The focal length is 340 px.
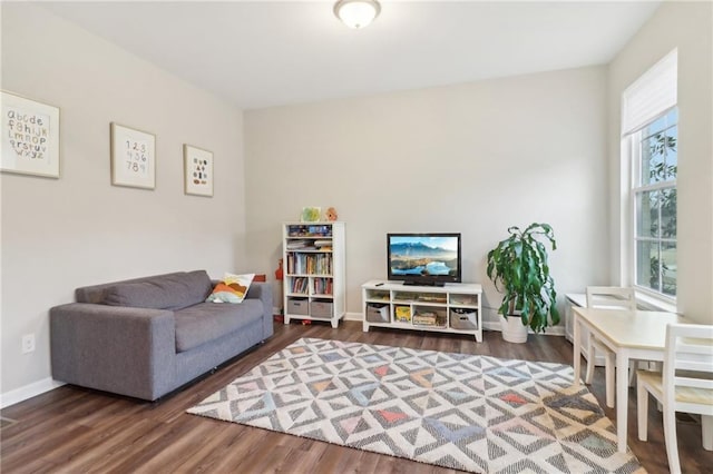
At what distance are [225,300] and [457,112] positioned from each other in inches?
131

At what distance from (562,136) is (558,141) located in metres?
0.07

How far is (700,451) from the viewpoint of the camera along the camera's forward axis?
1765mm

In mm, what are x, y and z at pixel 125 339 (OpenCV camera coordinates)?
(-1580, 704, 2307)

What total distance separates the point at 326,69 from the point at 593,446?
147 inches

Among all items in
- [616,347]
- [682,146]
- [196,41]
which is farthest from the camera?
[196,41]

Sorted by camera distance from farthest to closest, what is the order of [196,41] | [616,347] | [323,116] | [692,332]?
1. [323,116]
2. [196,41]
3. [616,347]
4. [692,332]

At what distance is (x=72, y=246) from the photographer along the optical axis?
2691 mm

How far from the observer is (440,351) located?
10.7ft

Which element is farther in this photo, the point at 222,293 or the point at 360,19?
the point at 222,293

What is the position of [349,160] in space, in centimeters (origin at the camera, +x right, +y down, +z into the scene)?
(-9, -99, 439)

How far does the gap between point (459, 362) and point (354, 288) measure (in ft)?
5.80

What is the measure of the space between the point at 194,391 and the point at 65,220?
5.48 ft

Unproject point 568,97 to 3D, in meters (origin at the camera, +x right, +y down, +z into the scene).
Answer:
(2.29, -1.51, 3.63)

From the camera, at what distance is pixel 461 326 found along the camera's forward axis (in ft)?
11.8

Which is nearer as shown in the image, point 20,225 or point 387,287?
point 20,225

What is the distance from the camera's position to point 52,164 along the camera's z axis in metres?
2.54

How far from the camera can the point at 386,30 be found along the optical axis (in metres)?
2.85

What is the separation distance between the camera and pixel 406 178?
4.16m

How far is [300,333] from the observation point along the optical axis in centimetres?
388

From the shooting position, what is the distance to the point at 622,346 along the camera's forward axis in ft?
5.49

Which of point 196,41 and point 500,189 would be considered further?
point 500,189

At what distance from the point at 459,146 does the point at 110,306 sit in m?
3.75
